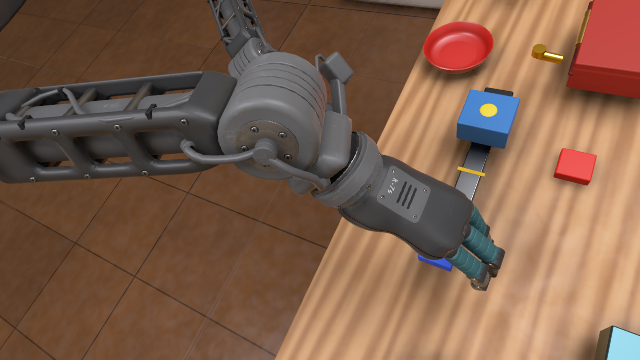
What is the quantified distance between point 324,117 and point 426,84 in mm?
367

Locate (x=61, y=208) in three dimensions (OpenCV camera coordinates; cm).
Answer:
(-112.2, 12.4, 174.3)

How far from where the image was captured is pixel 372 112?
5.075ft

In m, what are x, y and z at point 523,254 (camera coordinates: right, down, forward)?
(0.236, 0.087, 0.466)

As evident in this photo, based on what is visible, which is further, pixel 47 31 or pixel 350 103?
pixel 47 31

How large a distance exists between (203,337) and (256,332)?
184mm

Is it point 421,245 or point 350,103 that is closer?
point 421,245

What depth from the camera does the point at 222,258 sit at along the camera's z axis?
141.7 centimetres

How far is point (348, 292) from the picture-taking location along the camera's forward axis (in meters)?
0.499

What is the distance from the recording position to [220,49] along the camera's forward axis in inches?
77.66

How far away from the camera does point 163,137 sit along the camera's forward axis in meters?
0.292

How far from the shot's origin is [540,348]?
419 millimetres

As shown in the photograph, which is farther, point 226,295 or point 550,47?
point 226,295

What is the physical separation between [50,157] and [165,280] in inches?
48.31

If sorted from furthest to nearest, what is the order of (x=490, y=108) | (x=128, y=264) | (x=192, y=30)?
(x=192, y=30) → (x=128, y=264) → (x=490, y=108)

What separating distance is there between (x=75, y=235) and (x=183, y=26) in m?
1.193

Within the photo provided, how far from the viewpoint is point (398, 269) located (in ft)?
1.628

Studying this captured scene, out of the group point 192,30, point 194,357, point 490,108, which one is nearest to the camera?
point 490,108

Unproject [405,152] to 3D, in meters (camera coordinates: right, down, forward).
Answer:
(0.122, -0.039, 0.572)

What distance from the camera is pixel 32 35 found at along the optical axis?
8.310 ft

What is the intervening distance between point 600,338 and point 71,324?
1624 mm

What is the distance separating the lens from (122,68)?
6.931 ft

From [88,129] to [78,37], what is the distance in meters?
2.577
